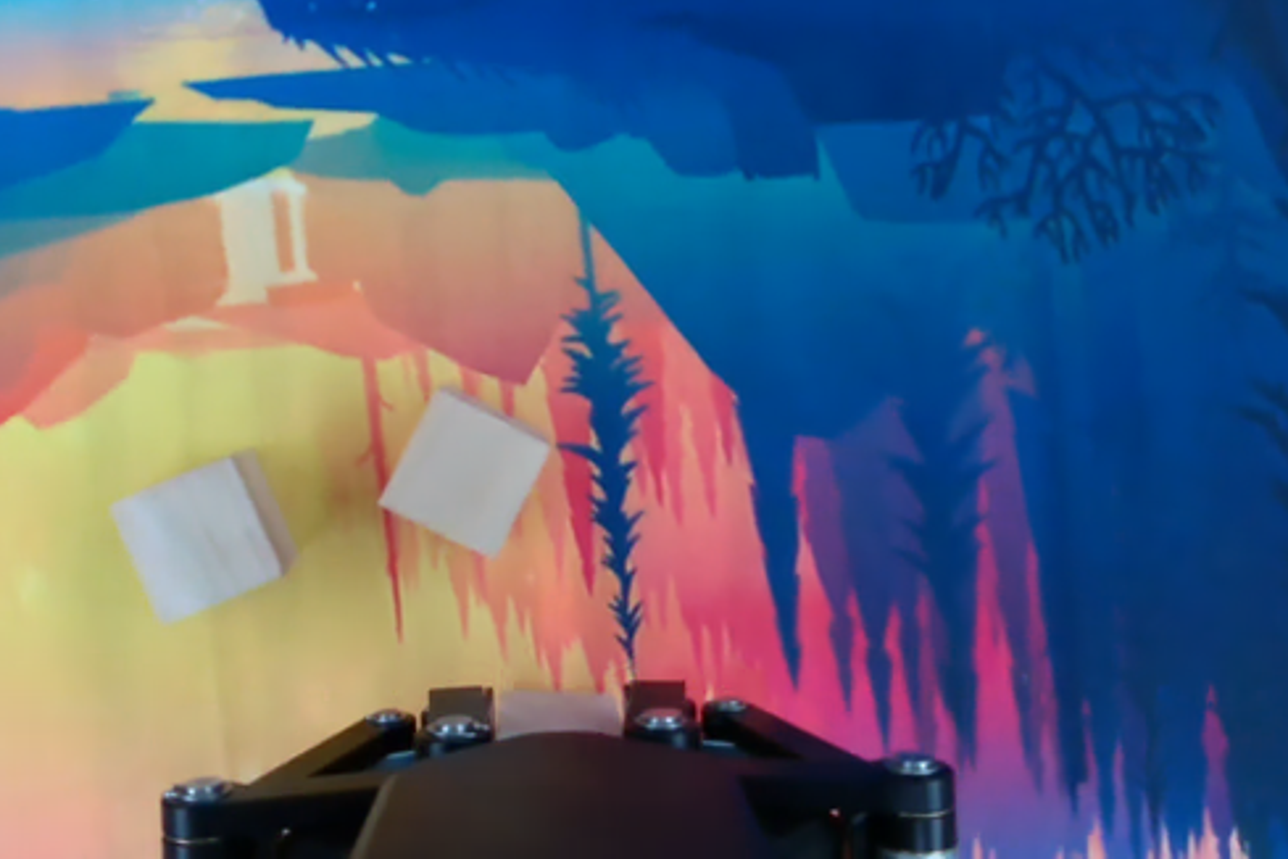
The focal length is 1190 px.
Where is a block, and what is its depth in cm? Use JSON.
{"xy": [201, 525], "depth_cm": 27.3}
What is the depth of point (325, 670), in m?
0.304
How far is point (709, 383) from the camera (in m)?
0.305
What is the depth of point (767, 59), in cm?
30.0
